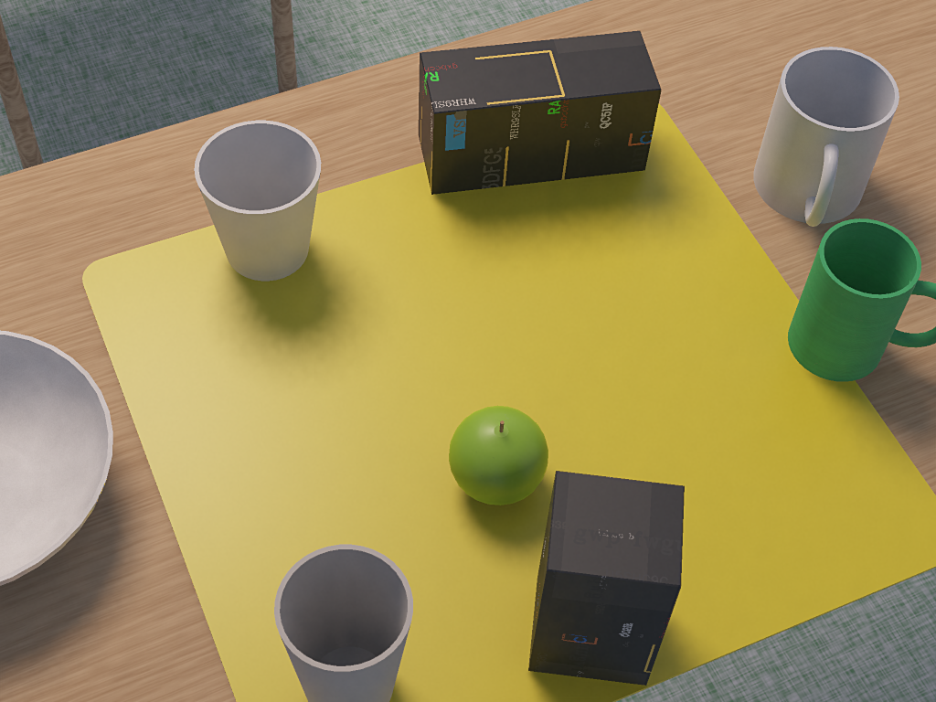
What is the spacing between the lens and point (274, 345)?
3.379 feet

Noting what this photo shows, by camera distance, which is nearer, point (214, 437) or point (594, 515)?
point (594, 515)

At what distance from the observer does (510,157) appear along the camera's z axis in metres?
1.097

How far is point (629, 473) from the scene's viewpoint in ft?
3.221

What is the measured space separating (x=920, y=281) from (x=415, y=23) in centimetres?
146.2

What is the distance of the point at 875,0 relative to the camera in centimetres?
126.6

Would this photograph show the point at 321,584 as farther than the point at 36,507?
No

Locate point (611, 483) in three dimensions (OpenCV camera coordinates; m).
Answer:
(0.080, 0.074, 0.819)

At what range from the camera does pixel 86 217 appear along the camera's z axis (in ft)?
3.589

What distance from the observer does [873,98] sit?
1.095m

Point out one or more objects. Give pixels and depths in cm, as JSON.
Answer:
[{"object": "cup", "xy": [345, 622], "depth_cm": 87.7}, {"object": "mug", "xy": [820, 151], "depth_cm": 105.6}]

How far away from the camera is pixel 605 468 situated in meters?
0.983

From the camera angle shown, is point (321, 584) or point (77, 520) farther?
point (77, 520)

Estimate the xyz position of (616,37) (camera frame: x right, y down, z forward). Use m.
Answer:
(0.110, -0.233, 1.096)

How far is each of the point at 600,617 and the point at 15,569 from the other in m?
0.361

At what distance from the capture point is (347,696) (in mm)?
816

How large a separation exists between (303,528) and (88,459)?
0.146 m

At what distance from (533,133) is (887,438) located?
332 mm
